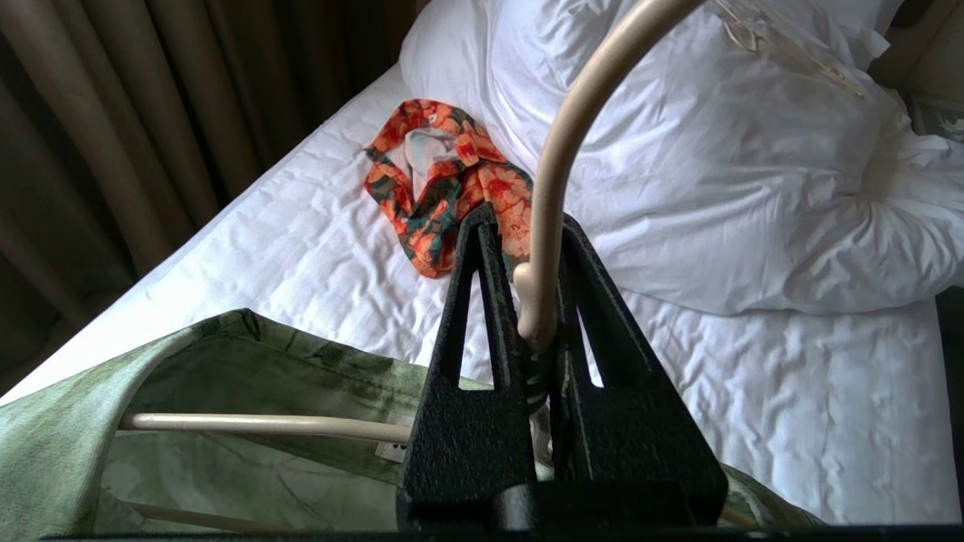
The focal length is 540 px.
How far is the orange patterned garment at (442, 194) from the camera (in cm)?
93.7
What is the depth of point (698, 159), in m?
0.756
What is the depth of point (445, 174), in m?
0.860
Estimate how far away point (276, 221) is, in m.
0.935
